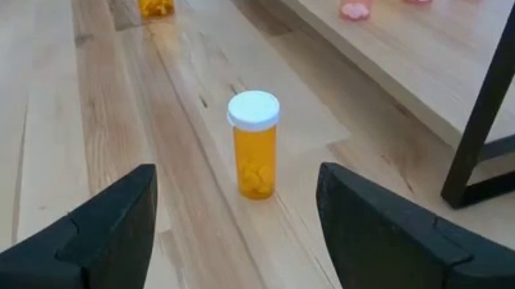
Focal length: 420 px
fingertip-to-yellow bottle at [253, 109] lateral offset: right 1.6 cm
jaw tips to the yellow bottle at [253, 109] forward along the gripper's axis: 10.6 cm
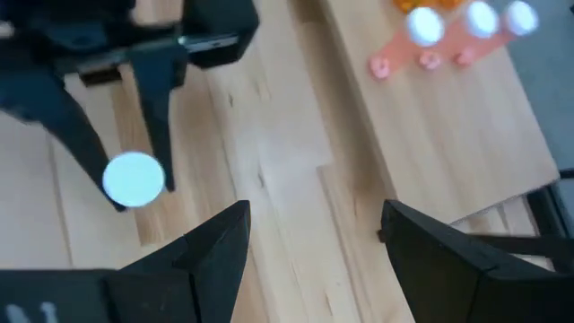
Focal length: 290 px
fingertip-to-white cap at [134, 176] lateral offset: left 8.6 cm
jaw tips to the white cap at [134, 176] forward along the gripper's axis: 3.3 cm
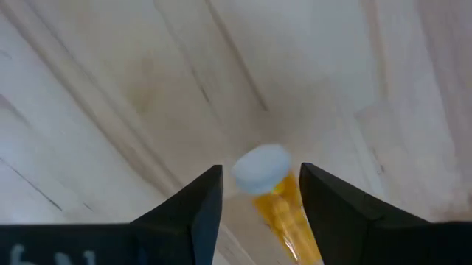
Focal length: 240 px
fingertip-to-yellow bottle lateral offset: right 0.4 cm
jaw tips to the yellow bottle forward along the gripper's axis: 1.3 cm
